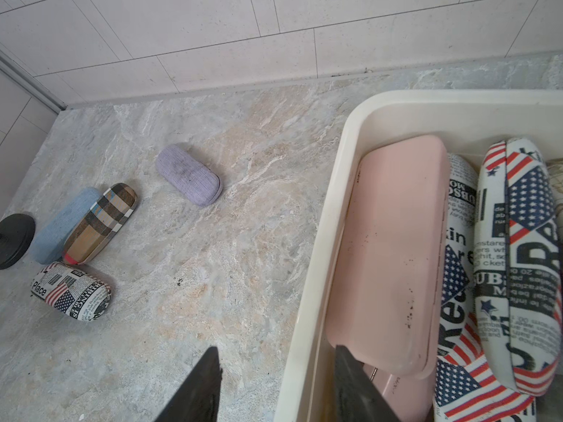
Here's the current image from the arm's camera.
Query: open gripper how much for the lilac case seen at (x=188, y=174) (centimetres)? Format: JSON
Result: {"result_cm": 6.1}
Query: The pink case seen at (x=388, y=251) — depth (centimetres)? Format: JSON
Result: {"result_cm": 17.3}
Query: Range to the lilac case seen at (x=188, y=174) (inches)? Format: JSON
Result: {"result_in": 16.9}
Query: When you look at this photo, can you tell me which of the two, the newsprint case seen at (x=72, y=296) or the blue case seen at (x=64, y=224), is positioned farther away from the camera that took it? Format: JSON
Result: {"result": "blue case"}
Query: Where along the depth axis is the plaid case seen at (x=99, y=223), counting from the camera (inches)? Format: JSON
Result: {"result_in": 17.7}
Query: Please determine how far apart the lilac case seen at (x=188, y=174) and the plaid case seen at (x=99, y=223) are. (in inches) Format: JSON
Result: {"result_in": 7.5}
